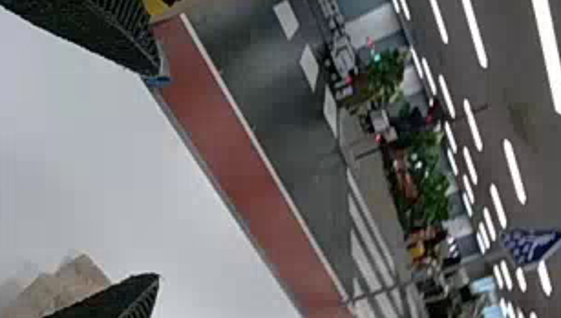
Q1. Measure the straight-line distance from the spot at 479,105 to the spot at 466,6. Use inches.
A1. Approximately 96.2 in

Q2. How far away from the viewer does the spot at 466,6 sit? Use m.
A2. Approximately 5.720 m

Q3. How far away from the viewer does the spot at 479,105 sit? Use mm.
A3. Approximately 7502 mm

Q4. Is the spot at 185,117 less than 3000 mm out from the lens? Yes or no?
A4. Yes

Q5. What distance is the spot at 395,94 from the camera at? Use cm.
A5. Approximately 900.6 cm

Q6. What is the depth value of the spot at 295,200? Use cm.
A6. Approximately 358.5 cm

